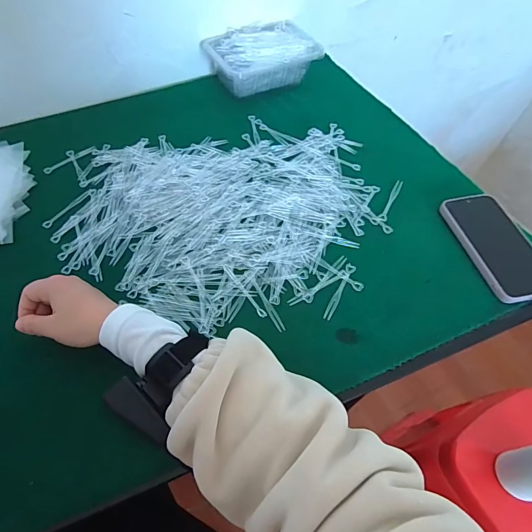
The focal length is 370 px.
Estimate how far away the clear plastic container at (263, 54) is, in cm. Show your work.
Opposite edges: (214, 72), (319, 43)
Real size ≈ 19.0 cm
Size in the image = √((319 - 214)² + (72 - 43)²) = 109 px
Depth = focal length · real size / size in the image = 370 · 19.0 / 109 = 64.5 cm
